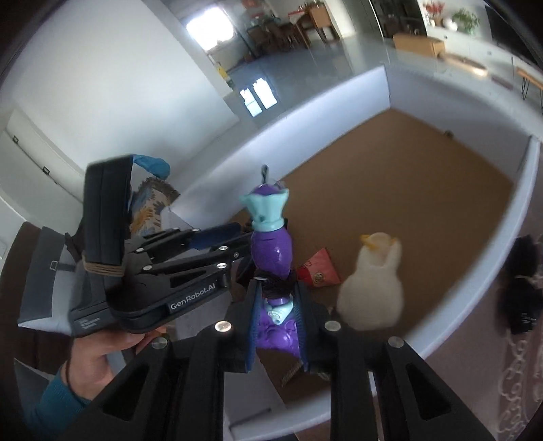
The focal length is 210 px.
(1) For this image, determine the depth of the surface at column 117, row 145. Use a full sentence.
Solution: The surface at column 117, row 145 appears at a camera distance of 49.2 in.
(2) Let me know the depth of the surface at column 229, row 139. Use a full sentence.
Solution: Measured from the camera, the surface at column 229, row 139 is 65.9 in away.
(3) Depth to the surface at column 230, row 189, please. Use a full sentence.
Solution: From the lens, the surface at column 230, row 189 is about 11.2 in away.
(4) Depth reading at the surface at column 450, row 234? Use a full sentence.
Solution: The surface at column 450, row 234 sits 7.1 in from the camera.
